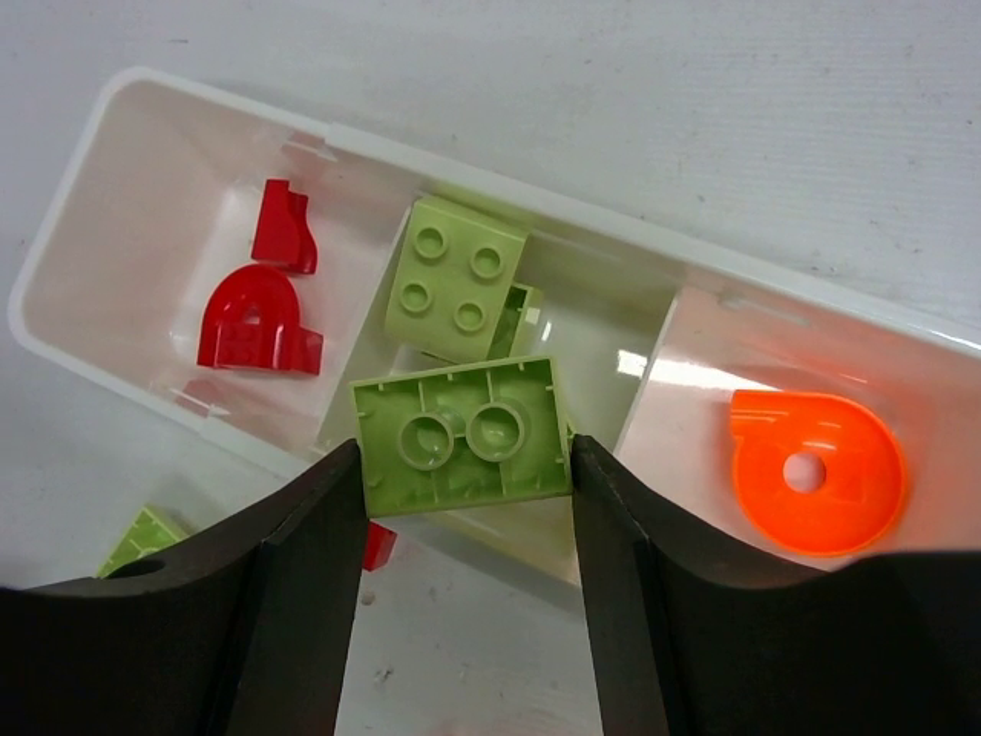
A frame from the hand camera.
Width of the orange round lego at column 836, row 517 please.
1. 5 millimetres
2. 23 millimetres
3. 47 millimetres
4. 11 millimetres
3
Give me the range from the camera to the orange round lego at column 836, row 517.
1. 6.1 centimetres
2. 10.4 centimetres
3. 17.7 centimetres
3
